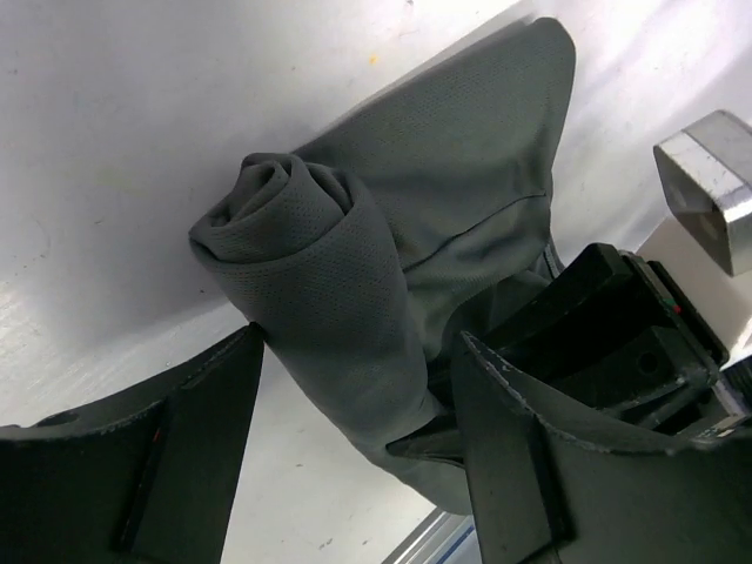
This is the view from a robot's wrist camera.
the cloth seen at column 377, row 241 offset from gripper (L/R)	Right by 0.3 in
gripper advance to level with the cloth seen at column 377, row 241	0.7 in
